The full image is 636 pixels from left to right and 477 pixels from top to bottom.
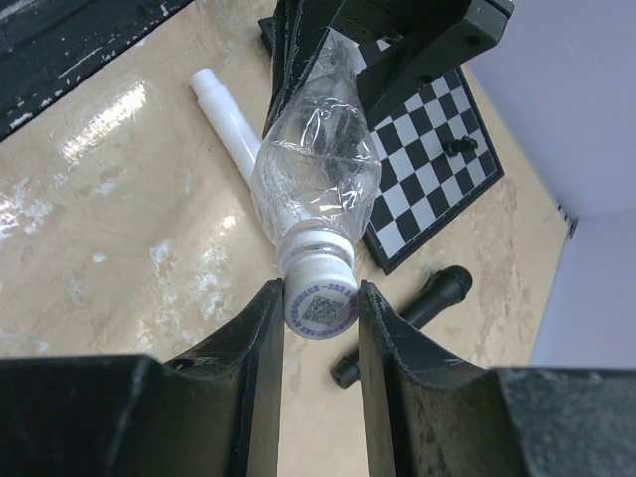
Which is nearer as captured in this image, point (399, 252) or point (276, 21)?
point (276, 21)

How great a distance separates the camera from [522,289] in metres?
0.66

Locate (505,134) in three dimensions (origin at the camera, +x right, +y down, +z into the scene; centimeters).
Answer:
(31.7, -19.4, 68.7)

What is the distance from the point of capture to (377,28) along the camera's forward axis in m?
0.21

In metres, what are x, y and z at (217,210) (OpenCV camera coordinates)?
(-0.106, -0.033, 0.380)

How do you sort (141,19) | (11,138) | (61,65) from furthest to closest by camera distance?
(141,19) > (61,65) > (11,138)

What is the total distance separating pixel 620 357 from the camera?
0.59 metres

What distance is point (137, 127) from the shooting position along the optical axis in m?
0.35

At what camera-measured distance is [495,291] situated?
0.62 meters

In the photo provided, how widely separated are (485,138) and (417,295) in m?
0.28

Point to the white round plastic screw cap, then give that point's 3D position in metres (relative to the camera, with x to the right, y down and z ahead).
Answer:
(320,307), at (-0.002, 0.018, 0.114)

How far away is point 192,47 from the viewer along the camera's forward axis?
38.3 cm

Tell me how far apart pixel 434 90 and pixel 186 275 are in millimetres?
424

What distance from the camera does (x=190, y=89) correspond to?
378 millimetres

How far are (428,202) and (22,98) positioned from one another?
1.435 ft

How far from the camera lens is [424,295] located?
49.1 centimetres

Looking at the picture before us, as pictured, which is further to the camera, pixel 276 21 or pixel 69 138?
pixel 69 138

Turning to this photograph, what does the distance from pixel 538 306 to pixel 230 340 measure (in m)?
0.72
